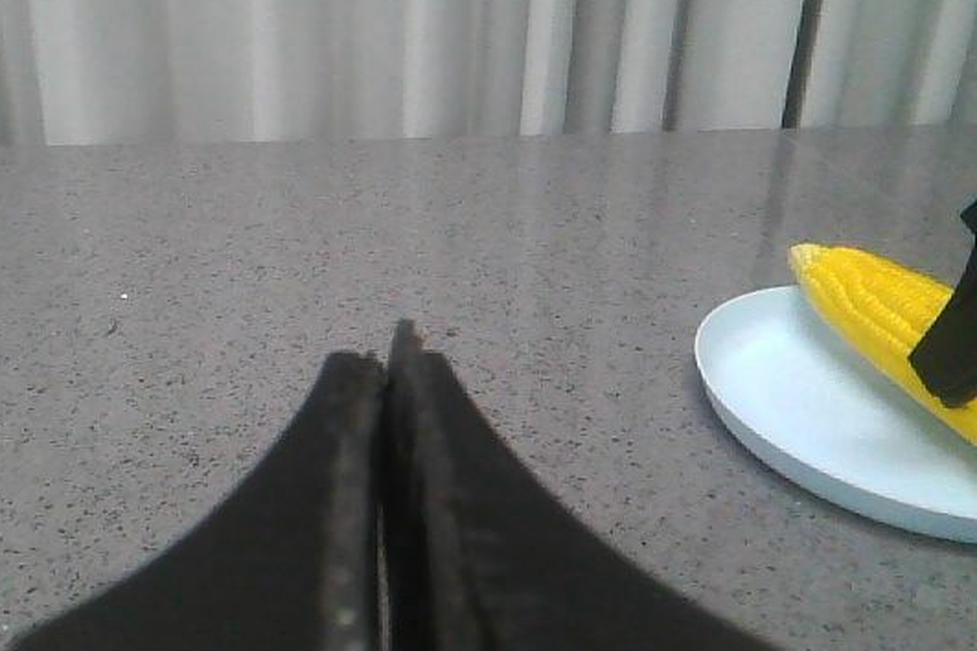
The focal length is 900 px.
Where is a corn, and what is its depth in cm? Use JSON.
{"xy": [880, 306], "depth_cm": 41.5}
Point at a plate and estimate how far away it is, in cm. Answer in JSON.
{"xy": [795, 390], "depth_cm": 43.1}
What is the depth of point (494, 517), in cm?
7.8
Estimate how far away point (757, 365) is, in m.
0.452
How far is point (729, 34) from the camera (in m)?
0.809
